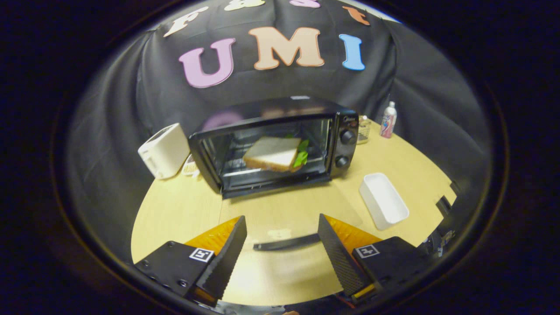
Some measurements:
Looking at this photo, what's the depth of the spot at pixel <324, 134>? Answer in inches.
11.6
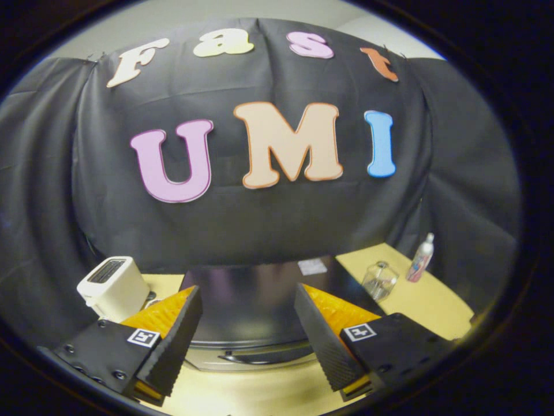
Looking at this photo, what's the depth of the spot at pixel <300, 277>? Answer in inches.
12.7
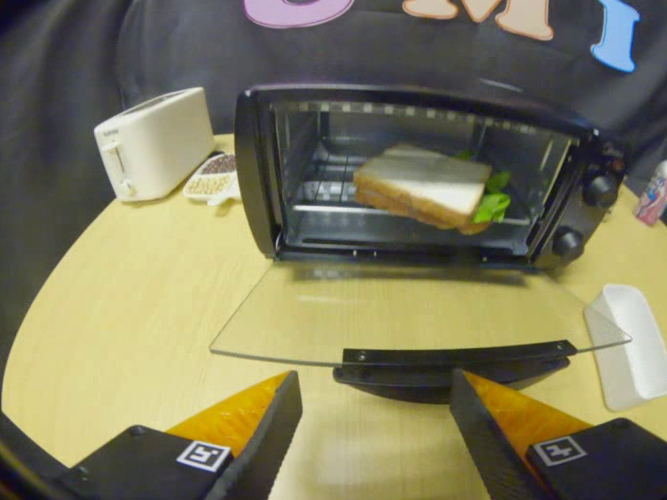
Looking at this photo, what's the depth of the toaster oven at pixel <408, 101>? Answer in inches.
7.1
